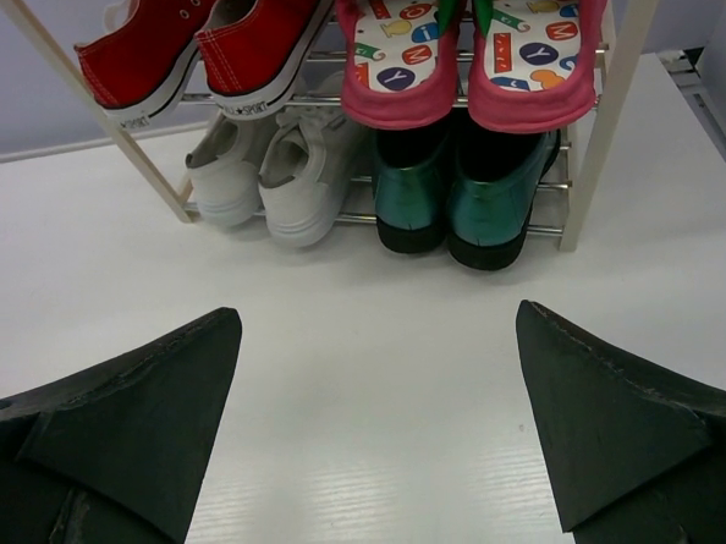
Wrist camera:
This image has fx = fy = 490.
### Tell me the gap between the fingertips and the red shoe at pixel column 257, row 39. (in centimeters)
28.5

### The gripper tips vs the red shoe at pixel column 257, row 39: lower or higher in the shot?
lower

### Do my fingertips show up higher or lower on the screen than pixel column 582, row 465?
higher

